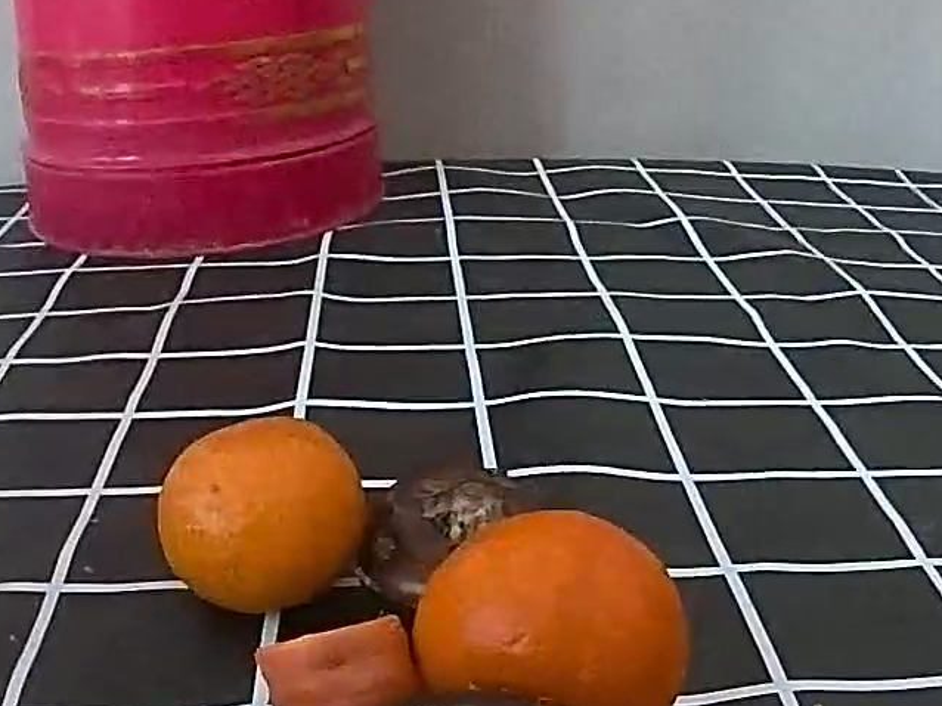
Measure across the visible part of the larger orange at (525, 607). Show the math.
True size: about 4.0 cm
Opposite edges: (434, 577), (687, 661)
Size in the image = sqrt((687 - 434)^2 + (661 - 577)^2) = 267 px
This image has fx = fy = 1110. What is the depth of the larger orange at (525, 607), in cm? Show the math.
Depth = focal length * true size / size in the image = 1110 * 4.0 / 267 = 16.6 cm
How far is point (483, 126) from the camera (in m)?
0.507
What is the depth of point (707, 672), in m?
0.191
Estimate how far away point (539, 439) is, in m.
0.265
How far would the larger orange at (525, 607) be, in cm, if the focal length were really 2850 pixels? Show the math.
Depth = focal length * true size / size in the image = 2850 * 4.0 / 267 = 42.7 cm
